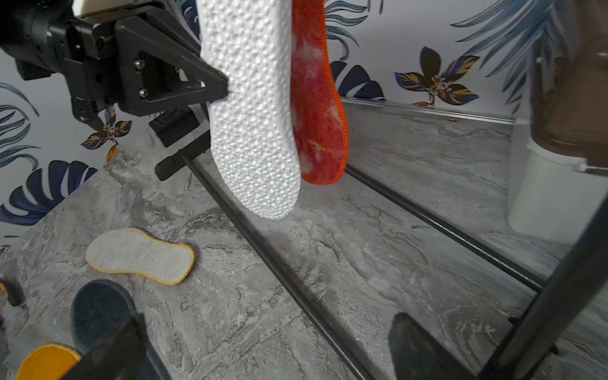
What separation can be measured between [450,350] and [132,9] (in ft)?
1.367

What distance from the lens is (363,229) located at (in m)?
0.415

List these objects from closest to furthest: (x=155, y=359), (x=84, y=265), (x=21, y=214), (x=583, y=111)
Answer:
(x=583, y=111)
(x=155, y=359)
(x=84, y=265)
(x=21, y=214)

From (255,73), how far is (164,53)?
70 mm

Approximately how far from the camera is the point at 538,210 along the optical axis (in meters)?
0.325

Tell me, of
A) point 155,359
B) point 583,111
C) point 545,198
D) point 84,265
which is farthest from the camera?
point 84,265

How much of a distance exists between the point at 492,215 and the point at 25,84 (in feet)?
2.886

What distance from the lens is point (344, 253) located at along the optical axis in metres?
0.398

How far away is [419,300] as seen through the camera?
1.136ft

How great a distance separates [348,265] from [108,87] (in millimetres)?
325

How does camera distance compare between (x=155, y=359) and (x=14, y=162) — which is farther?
(x=14, y=162)

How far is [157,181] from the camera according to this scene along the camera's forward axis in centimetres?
57.8

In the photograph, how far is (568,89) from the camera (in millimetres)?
247

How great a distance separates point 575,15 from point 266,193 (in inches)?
11.53

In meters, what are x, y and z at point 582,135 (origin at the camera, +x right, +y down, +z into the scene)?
(0.223, -0.042, 0.259)

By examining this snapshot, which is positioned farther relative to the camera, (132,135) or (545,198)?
(132,135)

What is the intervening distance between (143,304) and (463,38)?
620mm

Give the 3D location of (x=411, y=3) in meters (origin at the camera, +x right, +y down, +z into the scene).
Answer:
(0.170, -0.281, 0.465)

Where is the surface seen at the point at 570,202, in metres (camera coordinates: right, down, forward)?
(0.246, 0.009, 0.301)

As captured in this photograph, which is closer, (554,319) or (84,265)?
(554,319)

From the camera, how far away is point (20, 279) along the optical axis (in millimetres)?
478

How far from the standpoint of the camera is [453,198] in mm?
420

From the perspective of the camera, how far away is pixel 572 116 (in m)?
0.254
